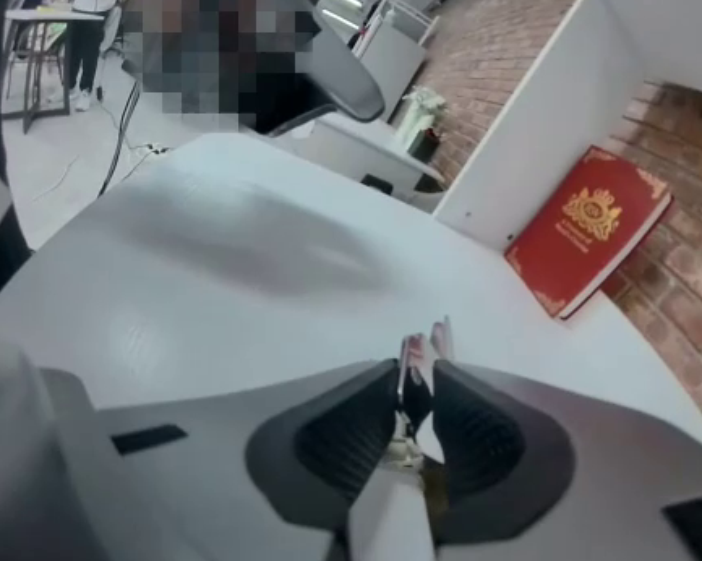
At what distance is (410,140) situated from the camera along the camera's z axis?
3.317 ft

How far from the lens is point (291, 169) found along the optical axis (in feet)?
1.021

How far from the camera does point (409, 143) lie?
1.016 metres

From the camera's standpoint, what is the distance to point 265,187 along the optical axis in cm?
25.4

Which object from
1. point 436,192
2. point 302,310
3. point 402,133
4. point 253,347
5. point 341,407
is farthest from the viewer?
point 402,133

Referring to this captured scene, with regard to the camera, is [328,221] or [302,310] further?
[328,221]

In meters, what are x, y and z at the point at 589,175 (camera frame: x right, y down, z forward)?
(0.385, -0.163, 0.251)

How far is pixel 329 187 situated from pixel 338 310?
0.671 ft

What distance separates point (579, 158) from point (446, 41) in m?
2.016

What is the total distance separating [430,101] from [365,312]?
1.107m

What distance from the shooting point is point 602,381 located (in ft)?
0.728

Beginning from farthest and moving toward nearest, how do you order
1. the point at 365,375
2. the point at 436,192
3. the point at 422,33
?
the point at 422,33 > the point at 436,192 > the point at 365,375

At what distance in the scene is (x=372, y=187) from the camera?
33.30 inches

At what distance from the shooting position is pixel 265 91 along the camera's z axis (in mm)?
145

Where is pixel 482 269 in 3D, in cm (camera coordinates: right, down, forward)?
(19.6, -1.2, 33.1)

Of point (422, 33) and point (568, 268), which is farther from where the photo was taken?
point (422, 33)

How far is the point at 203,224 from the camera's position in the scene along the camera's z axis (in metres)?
0.182

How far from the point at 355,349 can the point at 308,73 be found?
17.6 centimetres

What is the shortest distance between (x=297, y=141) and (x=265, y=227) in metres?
0.744

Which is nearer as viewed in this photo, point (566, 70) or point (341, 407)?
point (341, 407)

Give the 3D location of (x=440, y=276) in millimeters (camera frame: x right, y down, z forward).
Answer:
(102, -3, 269)

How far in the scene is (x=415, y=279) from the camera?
245 millimetres

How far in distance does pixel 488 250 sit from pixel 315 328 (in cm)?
38.0
